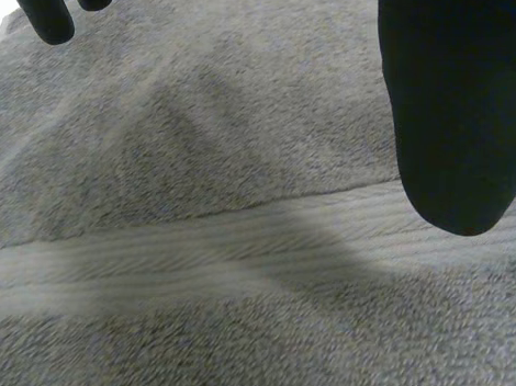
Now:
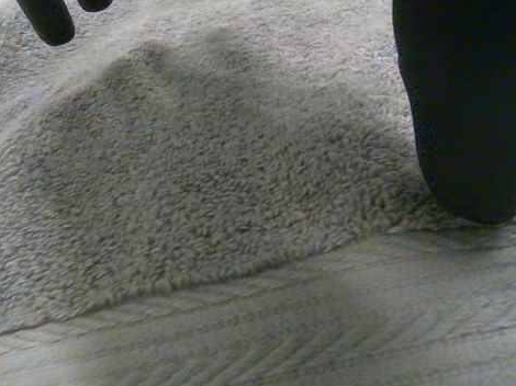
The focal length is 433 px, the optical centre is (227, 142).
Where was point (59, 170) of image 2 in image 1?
[196, 122]
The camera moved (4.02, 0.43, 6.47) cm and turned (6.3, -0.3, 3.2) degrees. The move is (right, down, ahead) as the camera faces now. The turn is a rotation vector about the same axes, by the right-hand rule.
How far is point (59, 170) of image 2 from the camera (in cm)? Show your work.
Match in image 1: (196, 122)
Lens distortion: small
Corrected for the turn = (196, 122) rotated by (-6.3, 0.3, -3.2) degrees = (199, 171)
Disparity in x = 199 - 59 = 140 px
Pixels from centre = 199 - 227 = -28 px
Depth = (focal length · move right - pixels from centre · move ahead) / disparity = (433 · 4.02 - (-28) · 6.47) / 140 = (1740.66 - (-181.16)) / 140 = 1921.82 / 140 = 13.7 cm
